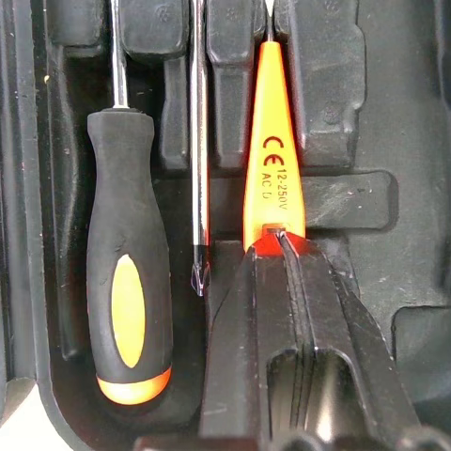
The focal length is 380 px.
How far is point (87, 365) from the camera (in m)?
0.100
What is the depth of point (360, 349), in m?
0.061
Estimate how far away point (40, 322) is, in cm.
9.0
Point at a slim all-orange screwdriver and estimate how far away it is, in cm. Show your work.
Location: (270, 149)
Edges: (274, 41), (274, 226)
Size in the image = 226 - 41 = 185 px
Physical size ≈ 5.0 cm
Distance = focal length * physical size / size in the image = 380 * 5.0 / 185 = 10.3 cm
